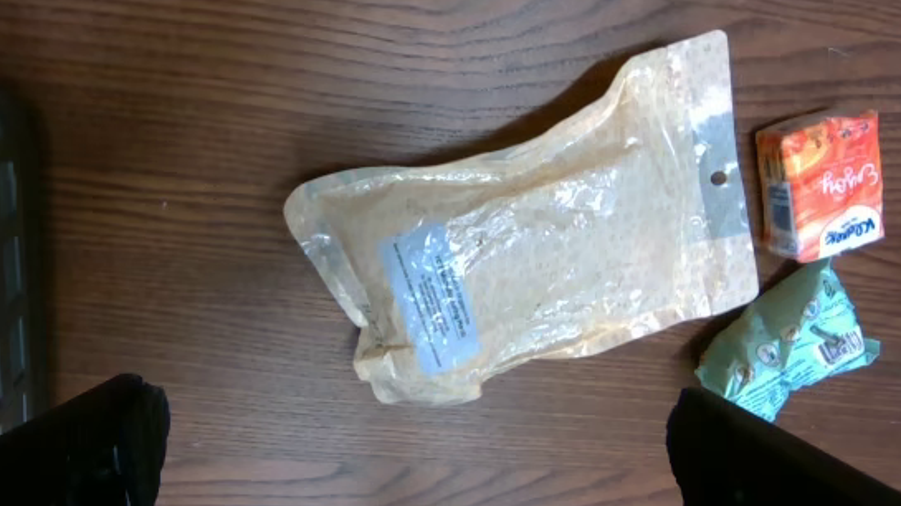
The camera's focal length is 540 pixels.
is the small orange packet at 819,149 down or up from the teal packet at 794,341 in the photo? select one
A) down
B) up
B
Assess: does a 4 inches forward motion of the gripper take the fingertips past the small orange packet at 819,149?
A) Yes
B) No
B
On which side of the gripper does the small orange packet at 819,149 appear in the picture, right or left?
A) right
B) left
A
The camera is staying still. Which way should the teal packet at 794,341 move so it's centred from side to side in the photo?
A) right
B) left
B
